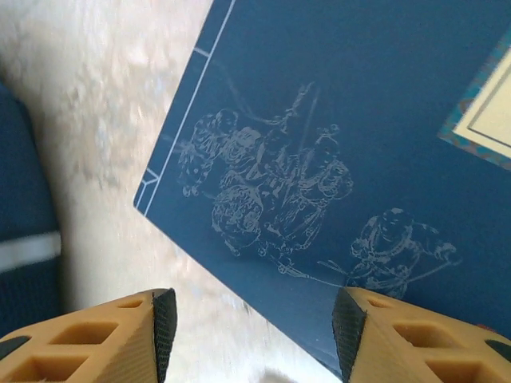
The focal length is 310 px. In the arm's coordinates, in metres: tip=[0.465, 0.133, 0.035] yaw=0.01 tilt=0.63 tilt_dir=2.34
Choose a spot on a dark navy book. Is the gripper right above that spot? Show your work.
Dark navy book: at (302, 173)
Where the gripper would land: (278, 294)
Gap right in the image ~ 0.010 m
Gap up in the image ~ 0.041 m
Image right, in the arm's axes = (cos(yaw), sin(yaw)) = (cos(0.01), sin(0.01)) = (1.000, 0.010)
Image up, in the arm's axes = (-sin(yaw), cos(yaw)) = (-0.010, 1.000)
Move = gap right * image right + gap up * image up = 0.010 * (1.000, 0.010) + 0.041 * (-0.010, 1.000) = (0.010, 0.041) m
Target = tip + move = (0.465, 0.133) + (0.010, 0.041) = (0.475, 0.174) m
Distance to move = sqrt(0.010**2 + 0.041**2) = 0.042 m
Lined up (within 0.02 m)? 0.042 >= 0.02, so no
